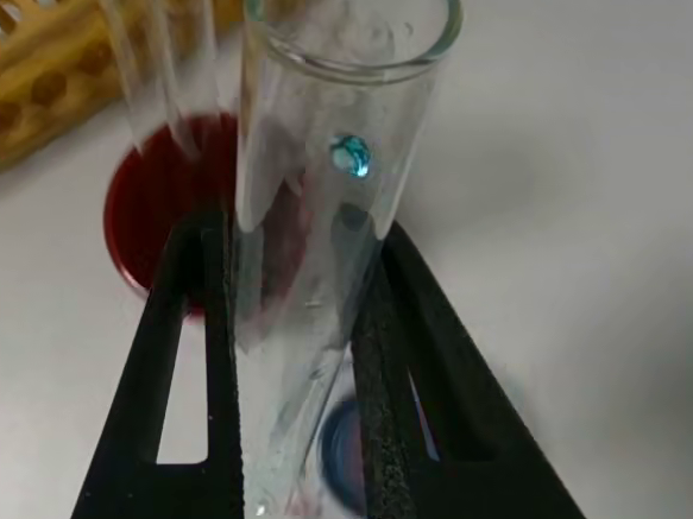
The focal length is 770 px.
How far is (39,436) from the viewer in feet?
1.163

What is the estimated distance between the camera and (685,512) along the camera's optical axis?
0.355m

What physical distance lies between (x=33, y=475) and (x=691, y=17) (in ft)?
1.281

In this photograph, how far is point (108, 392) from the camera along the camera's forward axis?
1.179 feet

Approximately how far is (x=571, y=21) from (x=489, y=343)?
16.7 cm

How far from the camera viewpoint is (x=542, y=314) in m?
0.372

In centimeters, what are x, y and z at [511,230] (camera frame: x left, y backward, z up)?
(-7.6, -38.0, 1.4)

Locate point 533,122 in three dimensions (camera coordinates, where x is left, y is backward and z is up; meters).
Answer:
(-0.089, -0.391, 0.067)

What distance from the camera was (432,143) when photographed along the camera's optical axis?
38.9cm

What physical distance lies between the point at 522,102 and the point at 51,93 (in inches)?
9.39

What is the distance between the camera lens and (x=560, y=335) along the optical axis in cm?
37.0

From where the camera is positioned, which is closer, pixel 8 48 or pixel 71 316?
pixel 8 48

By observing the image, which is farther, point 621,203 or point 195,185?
point 621,203

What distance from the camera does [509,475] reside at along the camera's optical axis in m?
0.081

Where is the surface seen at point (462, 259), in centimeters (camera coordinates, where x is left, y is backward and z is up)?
(-5.3, -37.7, 0.0)

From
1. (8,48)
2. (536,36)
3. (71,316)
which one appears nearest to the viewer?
(8,48)

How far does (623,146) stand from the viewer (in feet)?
1.277

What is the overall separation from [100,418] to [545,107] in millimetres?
264

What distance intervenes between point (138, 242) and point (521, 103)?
8.08 inches

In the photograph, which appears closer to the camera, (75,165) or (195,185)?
(195,185)

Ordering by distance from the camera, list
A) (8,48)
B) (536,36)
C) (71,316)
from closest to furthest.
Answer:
(8,48) → (71,316) → (536,36)

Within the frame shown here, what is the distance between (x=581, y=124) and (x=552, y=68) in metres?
0.032

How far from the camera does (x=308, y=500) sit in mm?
352
